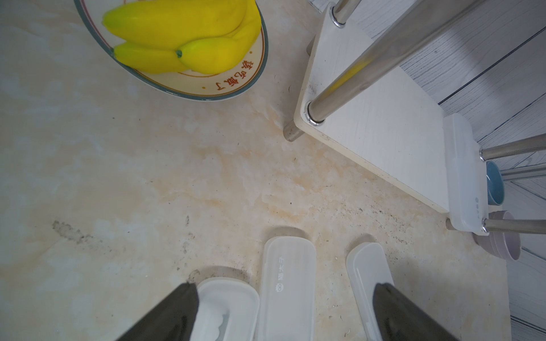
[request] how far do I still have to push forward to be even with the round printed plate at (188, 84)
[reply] 7.1 inches.
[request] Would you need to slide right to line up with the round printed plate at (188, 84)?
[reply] No.
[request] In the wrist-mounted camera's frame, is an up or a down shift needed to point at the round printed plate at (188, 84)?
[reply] Up.
